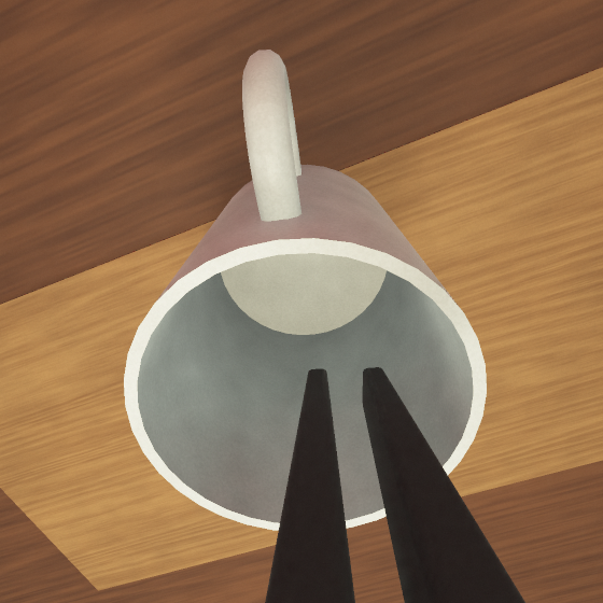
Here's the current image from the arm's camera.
<question>If I'm looking through this camera, how far away is the mug? Answer in centimeters. Answer in JSON.</question>
<answer>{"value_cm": 21}</answer>
<question>Where does the spot at pixel x=264, y=93 sit laterally compared with the fingertips? Answer in centimeters. Answer in JSON. Use signs: + is right.</question>
<answer>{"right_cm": -2}</answer>
<question>I'd like the distance from the camera to the spot at pixel x=264, y=93. Answer in centimeters. Answer in JSON.</question>
<answer>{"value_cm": 9}</answer>
<question>Which direction along the image's vertical axis must the gripper shift to point at the spot at pixel x=264, y=93? Answer in JSON.</question>
<answer>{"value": "up"}</answer>
<question>is the mug on the gripper's right side
Answer in JSON.</question>
<answer>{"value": false}</answer>
<question>How close are the fingertips to the spot at pixel x=591, y=363, distance-wise? Answer in centimeters. Answer in JSON.</question>
<answer>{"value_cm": 18}</answer>
